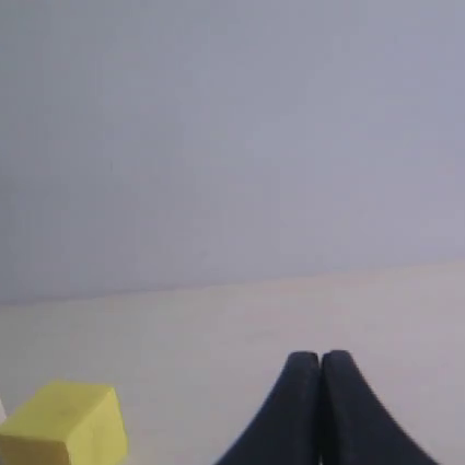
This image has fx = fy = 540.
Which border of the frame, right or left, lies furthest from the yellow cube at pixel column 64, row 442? right
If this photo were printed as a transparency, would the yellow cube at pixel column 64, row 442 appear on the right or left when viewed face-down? right
